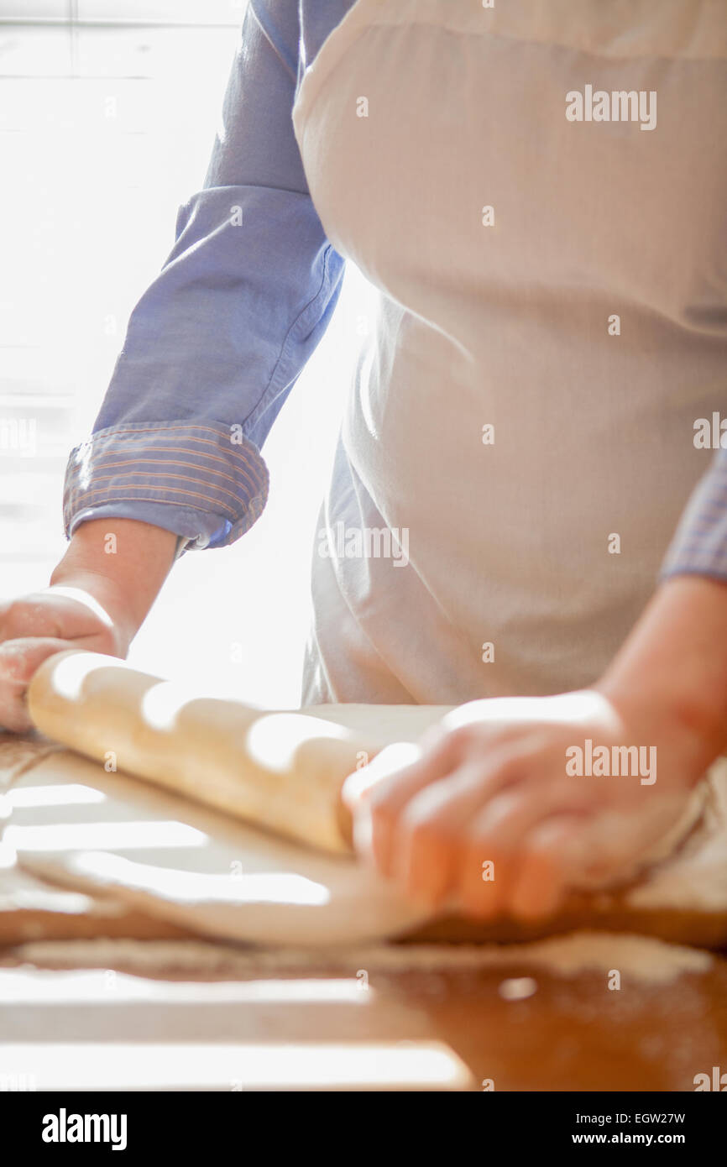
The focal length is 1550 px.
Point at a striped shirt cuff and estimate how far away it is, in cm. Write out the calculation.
Position in the image: (170, 478)
Endpoints: (68, 470), (266, 484)
Span in the image = sqrt((266 - 68)^2 + (484 - 470)^2) = 198 px
Real span: about 14.0 cm
Distance from the camera = focal length * real span / span in the image = 1550 * 14.0 / 198 = 109.6 cm
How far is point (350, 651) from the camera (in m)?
1.136
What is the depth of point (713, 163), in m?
0.920
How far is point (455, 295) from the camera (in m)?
1.005
